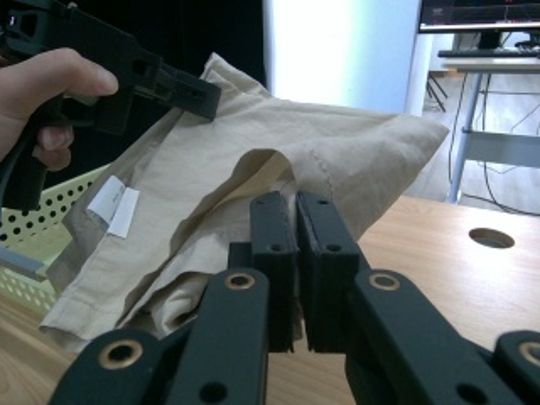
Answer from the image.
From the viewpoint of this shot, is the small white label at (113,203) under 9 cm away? No
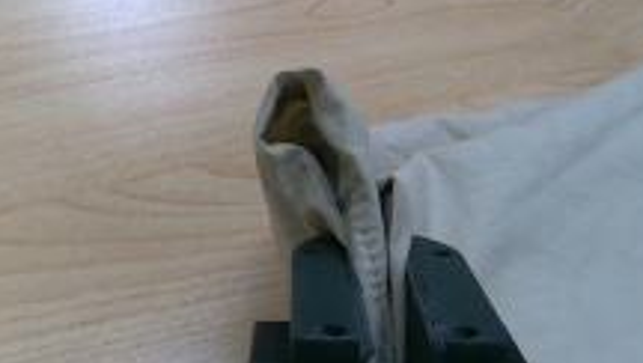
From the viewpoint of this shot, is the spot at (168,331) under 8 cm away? No
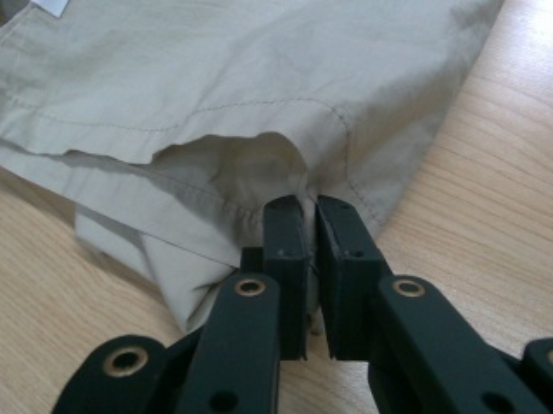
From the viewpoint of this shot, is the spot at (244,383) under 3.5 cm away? No
